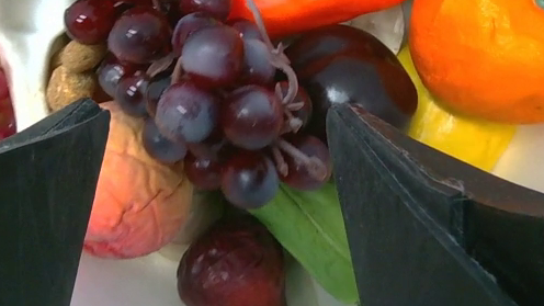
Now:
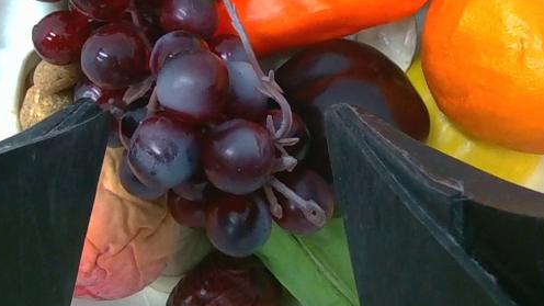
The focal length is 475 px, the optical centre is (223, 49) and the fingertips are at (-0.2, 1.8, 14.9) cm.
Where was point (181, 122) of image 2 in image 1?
[203, 86]
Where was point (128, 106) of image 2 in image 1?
[153, 78]
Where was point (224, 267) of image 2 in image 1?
[232, 229]
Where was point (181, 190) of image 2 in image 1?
[199, 151]
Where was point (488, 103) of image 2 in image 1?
[465, 76]
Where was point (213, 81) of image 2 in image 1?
[231, 49]
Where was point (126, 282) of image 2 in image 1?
[147, 238]
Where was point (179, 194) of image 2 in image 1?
[197, 156]
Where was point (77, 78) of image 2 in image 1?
[101, 59]
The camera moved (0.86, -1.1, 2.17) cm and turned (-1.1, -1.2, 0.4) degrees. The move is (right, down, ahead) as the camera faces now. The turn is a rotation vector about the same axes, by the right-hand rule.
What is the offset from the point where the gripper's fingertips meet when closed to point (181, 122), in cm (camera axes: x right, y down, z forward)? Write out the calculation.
Match in image 1: (203, 86)
Lens distortion: small
Corrected for the turn = (203, 86) rotated by (1.1, 1.2, -0.4) degrees = (213, 77)
Parallax in y = 77 - 122 = -45 px
Pixels from centre = 77 - 49 = 28 px
Depth = (focal length · move down - pixels from centre · move ahead) / parallax = (475 · (-1.1) - 28 · 2.17) / (-45) = (-522.5 - 60.76) / (-45) = -583.26 / (-45) = 13.0 cm
Right of the camera = (x - centre x) · depth / focal length = (181 - 223) · 13.0 / 475 = -1.1 cm
Down from the camera = (y - centre y) · depth / focal length = (122 - 49) · 13.0 / 475 = 2.0 cm
Offset = (right, down, depth) - fingertips = (-1.1, 2.0, 13.0) - (-0.2, 1.8, 14.9) = (-0.9, 0.2, -1.9) cm
Would the fingertips close on that exact spot? maybe
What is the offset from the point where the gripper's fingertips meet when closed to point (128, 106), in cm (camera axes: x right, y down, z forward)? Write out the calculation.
Match in image 1: (153, 78)
Lens distortion: small
Corrected for the turn = (153, 78) rotated by (1.1, 1.2, -0.4) degrees = (163, 69)
Parallax in y = 69 - 106 = -37 px
Pixels from centre = 69 - 49 = 20 px
Depth = (focal length · move down - pixels from centre · move ahead) / parallax = (475 · (-1.1) - 20 · 2.17) / (-37) = (-522.5 - 43.4) / (-37) = -565.9 / (-37) = 15.3 cm
Right of the camera = (x - centre x) · depth / focal length = (128 - 223) · 15.3 / 475 = -3.1 cm
Down from the camera = (y - centre y) · depth / focal length = (106 - 49) · 15.3 / 475 = 1.8 cm
Offset = (right, down, depth) - fingertips = (-3.1, 1.8, 15.3) - (-0.2, 1.8, 14.9) = (-2.9, 0.0, 0.4) cm
Would the fingertips close on that exact spot? maybe
